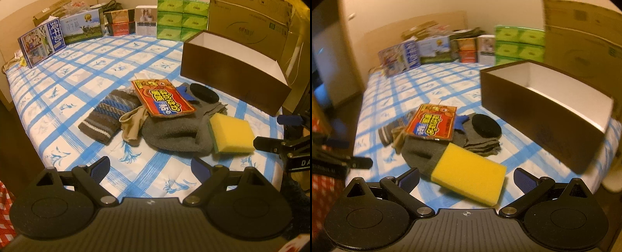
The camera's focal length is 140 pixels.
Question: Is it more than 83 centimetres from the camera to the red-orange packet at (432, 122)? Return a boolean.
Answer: false

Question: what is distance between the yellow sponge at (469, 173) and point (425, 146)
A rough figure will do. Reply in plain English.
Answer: Best guess: 12 centimetres.

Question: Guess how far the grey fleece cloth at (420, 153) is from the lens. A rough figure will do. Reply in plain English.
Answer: Approximately 29 centimetres.

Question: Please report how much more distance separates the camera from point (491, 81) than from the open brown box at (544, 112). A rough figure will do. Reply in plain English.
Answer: Point (491, 81) sits 10 centimetres further back.

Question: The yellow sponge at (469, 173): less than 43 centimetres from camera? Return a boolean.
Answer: true

